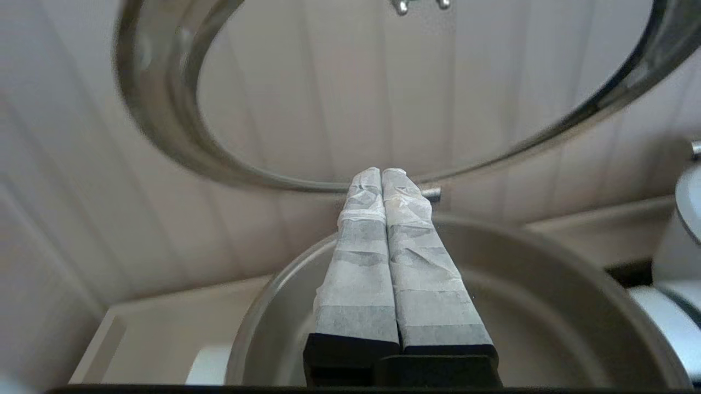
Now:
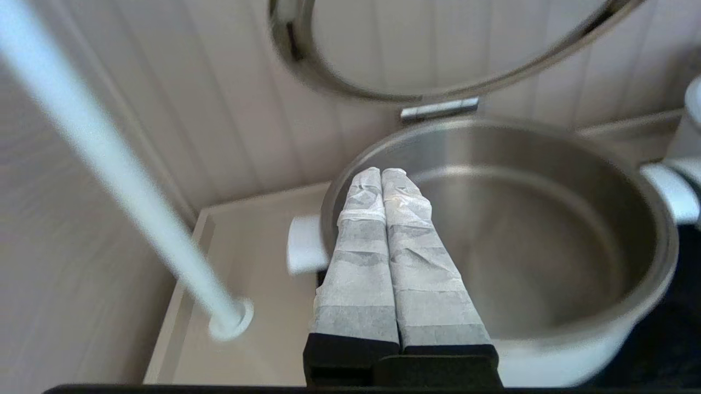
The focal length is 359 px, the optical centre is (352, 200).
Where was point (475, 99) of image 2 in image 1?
[438, 190]
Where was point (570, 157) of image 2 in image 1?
[551, 271]
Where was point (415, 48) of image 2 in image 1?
[367, 130]
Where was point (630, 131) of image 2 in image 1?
[612, 221]
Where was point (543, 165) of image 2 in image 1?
[518, 273]
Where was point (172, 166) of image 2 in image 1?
[74, 258]
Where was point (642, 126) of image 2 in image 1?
[625, 215]
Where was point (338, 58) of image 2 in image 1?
[276, 141]
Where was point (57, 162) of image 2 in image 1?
out of view
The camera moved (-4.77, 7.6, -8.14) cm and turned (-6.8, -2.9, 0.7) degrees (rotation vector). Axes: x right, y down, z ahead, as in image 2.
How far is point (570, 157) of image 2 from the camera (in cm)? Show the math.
Match in image 1: (551, 271)
Lens distortion: small
Without the rotation = (551, 271) rotated by (6.8, 2.9, -0.7) degrees = (573, 226)
Parallax in y = 226 - 157 = 69 px
Pixels from centre = 226 - 200 = 26 px
Depth = (focal length * move down - pixels from centre * move ahead) / parallax = (359 * 7.6 - 26 * (-8.14)) / 69 = (2728.4 - (-211.64)) / 69 = 2940.04 / 69 = 42.6 cm
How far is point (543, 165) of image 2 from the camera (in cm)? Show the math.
Match in image 1: (518, 273)
Lens distortion: small
Without the rotation = (518, 273) rotated by (6.8, 2.9, -0.7) degrees = (538, 229)
Parallax in y = 229 - 165 = 64 px
Pixels from centre = 229 - 200 = 29 px
Depth = (focal length * move down - pixels from centre * move ahead) / parallax = (359 * 7.6 - 29 * (-8.14)) / 64 = (2728.4 - (-236.06)) / 64 = 2964.46 / 64 = 46.3 cm
